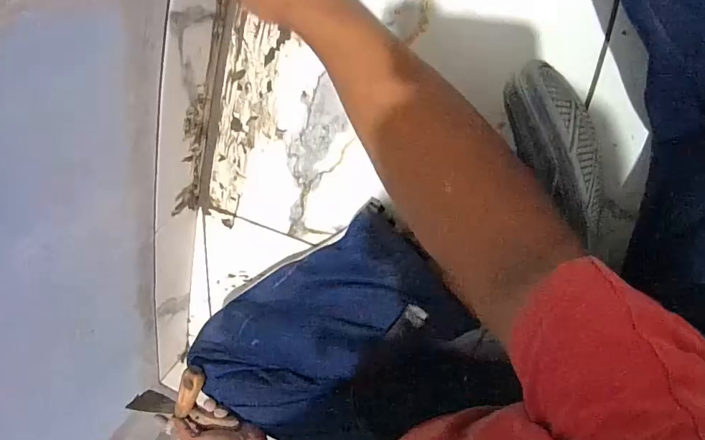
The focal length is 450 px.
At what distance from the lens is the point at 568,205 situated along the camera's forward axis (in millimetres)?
292

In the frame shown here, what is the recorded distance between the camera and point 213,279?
2.095ft

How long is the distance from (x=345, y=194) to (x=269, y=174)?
92 mm

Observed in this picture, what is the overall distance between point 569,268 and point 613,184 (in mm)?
206

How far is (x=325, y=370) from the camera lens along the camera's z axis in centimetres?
45.4

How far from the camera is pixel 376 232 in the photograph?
456 millimetres

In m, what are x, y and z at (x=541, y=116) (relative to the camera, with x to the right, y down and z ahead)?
(0.128, -0.070, 0.273)

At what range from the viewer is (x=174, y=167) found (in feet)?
1.517

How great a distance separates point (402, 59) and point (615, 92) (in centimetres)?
20.8

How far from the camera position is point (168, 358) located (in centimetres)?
69.7

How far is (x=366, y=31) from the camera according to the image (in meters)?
0.276

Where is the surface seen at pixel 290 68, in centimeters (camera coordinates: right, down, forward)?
(-6.0, -15.3, 42.6)

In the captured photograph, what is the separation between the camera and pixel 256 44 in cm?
42.2

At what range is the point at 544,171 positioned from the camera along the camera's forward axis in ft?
0.958

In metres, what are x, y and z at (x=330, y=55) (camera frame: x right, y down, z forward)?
(-0.013, -0.112, 0.286)
